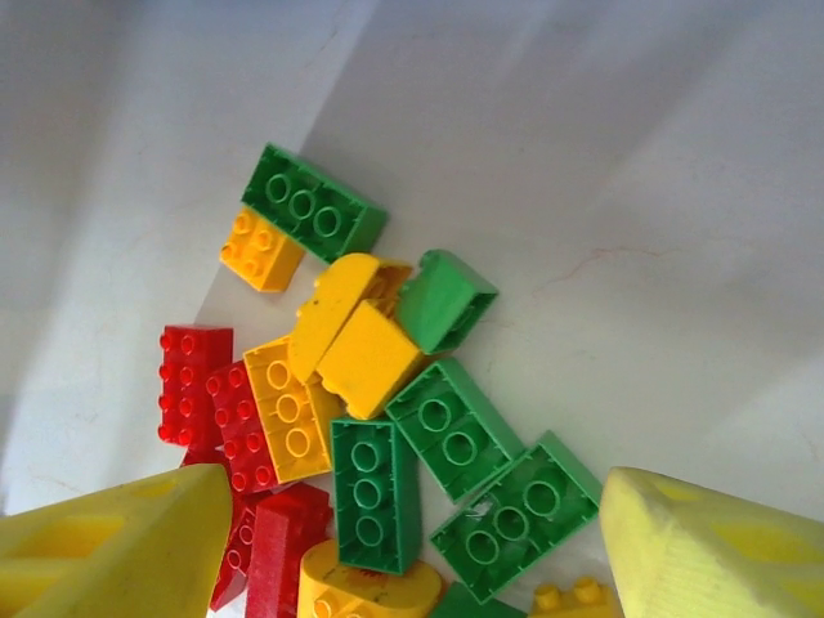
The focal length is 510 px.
[request] Measure the width of the green brick at column 313, row 200 from the image. A rough figure will do.
[reply] 3 cm
[request] The green brick at column 313, row 200 length? A rough figure will do.
[reply] 7 cm
